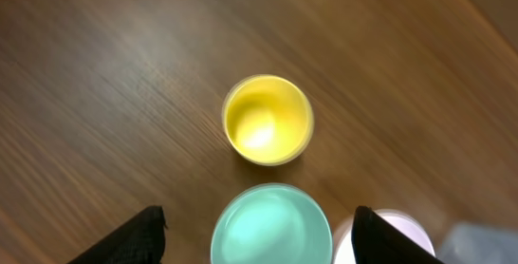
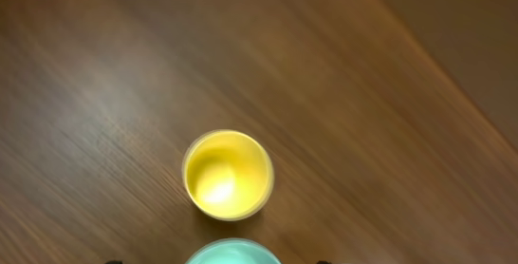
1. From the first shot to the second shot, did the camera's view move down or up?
up
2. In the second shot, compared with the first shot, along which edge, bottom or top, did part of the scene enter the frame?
top
